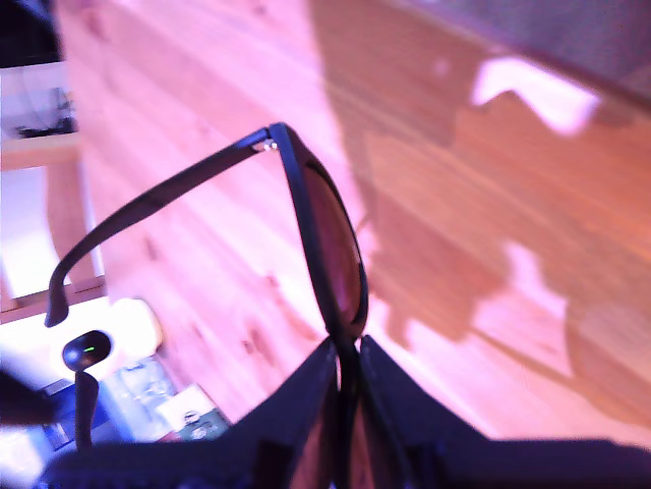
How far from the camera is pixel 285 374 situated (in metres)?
0.41

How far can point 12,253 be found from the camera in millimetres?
736

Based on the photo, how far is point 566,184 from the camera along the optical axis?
0.586 ft

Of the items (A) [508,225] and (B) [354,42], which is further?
(B) [354,42]

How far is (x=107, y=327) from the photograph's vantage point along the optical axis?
0.58 m

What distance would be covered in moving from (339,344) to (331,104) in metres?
0.16

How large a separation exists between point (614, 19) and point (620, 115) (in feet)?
0.10

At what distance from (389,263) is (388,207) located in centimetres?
3.5

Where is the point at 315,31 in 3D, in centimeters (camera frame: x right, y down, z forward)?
(-0.9, -11.2, 23.6)

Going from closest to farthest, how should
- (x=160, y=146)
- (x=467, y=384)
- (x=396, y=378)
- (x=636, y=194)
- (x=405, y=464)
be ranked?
(x=405, y=464) → (x=396, y=378) → (x=636, y=194) → (x=467, y=384) → (x=160, y=146)

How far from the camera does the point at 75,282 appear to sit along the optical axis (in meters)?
0.80

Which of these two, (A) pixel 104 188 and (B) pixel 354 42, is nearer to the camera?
(B) pixel 354 42

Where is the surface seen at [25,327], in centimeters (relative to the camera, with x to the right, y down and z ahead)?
(-54.2, 13.7, 81.7)

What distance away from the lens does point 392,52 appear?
20.9 centimetres

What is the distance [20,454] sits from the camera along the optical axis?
21.60 inches

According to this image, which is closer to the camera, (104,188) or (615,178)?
(615,178)

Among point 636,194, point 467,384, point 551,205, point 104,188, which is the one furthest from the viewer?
point 104,188

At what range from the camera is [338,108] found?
0.24 meters

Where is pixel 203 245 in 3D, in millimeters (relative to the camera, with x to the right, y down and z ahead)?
(-118, -5, 423)

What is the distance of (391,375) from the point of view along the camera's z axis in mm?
104

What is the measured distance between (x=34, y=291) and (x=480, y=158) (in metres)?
0.84

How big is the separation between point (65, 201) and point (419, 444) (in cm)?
75.2

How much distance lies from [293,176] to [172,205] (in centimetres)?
34.7
